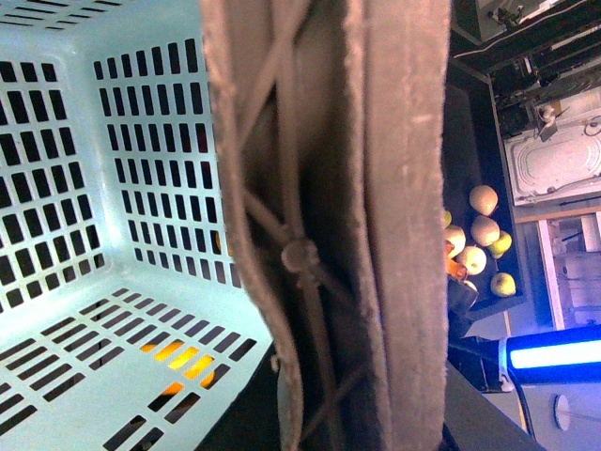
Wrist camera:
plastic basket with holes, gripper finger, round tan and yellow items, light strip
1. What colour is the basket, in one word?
White
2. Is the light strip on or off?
On
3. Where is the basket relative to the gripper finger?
The basket is to the left of the gripper finger.
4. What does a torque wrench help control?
How tightly a bolt is turned
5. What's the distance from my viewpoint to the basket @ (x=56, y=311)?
About 30.1 cm.
